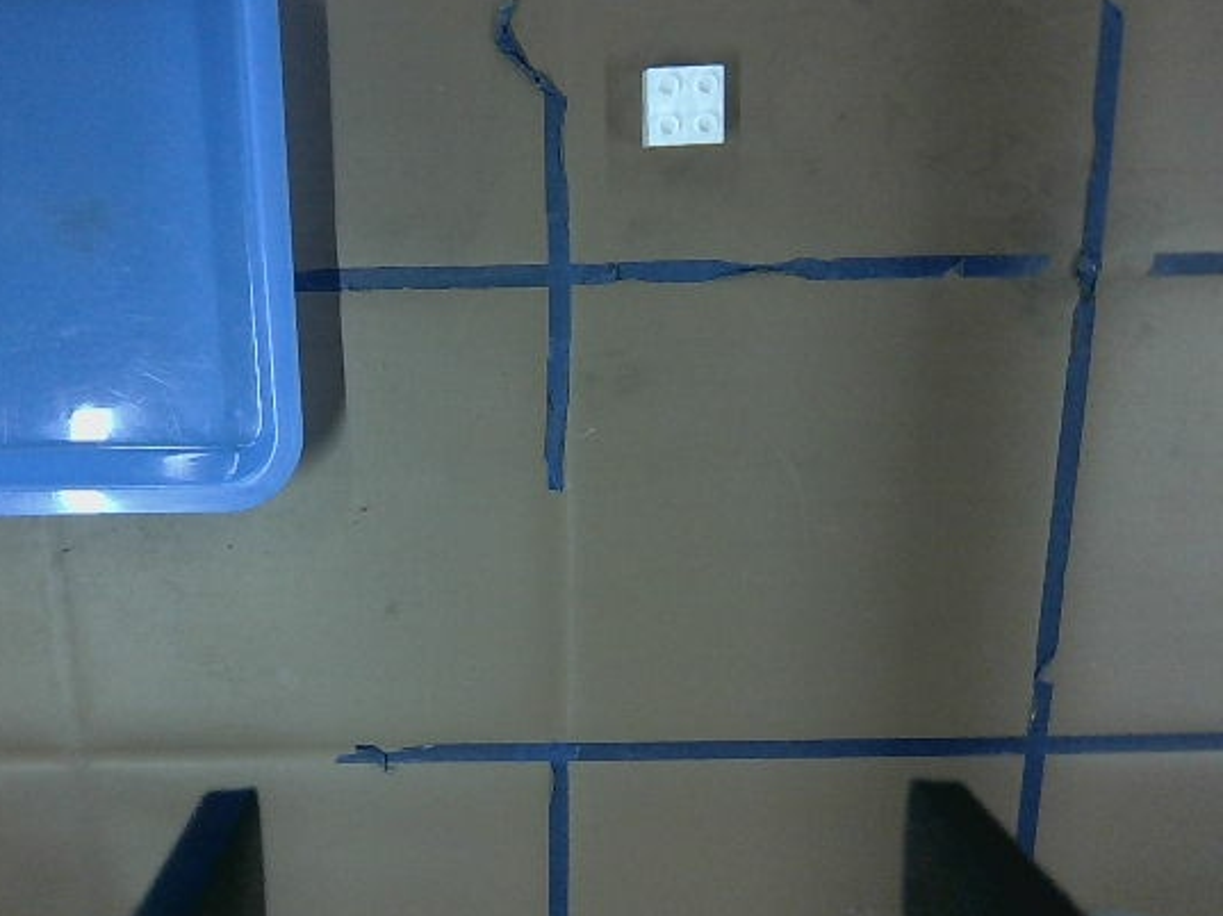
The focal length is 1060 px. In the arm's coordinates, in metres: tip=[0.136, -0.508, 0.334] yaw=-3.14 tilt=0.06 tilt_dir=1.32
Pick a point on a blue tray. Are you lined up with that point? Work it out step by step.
Blue tray: pixel (30, 233)
Where the gripper would land: (537, 426)
Gap right in the picture ≈ -0.227 m
Gap up in the picture ≈ 0.093 m
Picture right, in the arm's axes = (cos(yaw), sin(yaw)) = (cos(-3.14), sin(-3.14)) = (-1.000, -0.002)
Picture up, in the arm's axes = (-sin(yaw), cos(yaw)) = (0.002, -1.000)
Move = gap right × picture right + gap up × picture up = -0.227 × (-1.000, -0.002) + 0.093 × (0.002, -1.000) = (0.227, -0.093) m
Goal = tip + move = (0.136, -0.508) + (0.227, -0.093) = (0.363, -0.601) m
Distance to move = √(0.227² + (-0.093)²) = 0.245 m
Lined up (within 0.02 m)? 0.245 ≥ 0.02, so no
